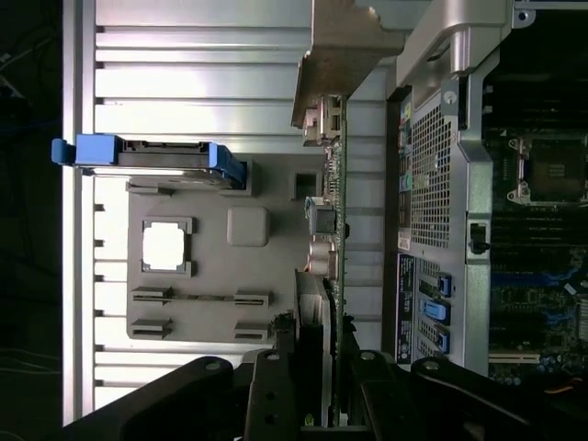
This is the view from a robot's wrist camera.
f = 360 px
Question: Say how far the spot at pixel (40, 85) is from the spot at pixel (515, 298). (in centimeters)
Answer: 156.0 cm.

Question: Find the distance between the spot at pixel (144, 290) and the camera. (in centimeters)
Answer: 37.6 cm.

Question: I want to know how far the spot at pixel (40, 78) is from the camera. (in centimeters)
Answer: 127.9 cm.

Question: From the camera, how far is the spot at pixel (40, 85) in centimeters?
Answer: 127.9 cm.

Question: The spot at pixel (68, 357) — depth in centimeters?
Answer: 40.9 cm.

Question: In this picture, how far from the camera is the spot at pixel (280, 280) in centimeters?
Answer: 39.9 cm.

